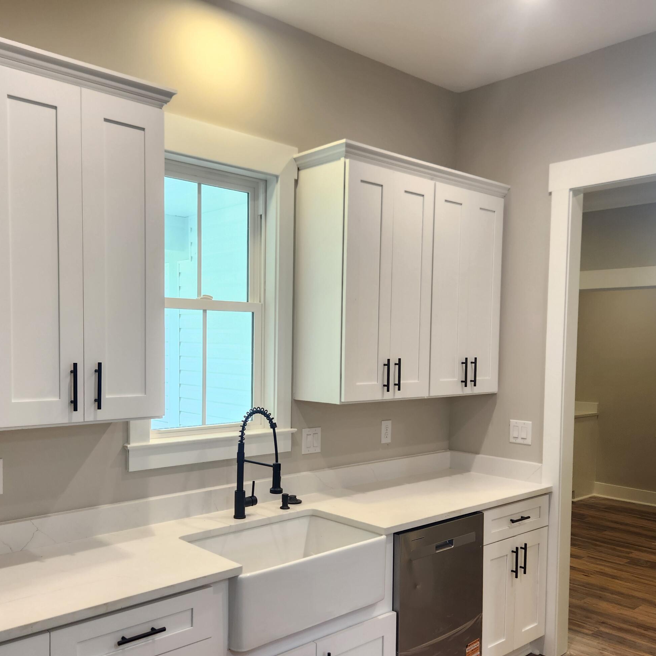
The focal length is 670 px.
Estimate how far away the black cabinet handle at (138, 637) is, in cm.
191.5
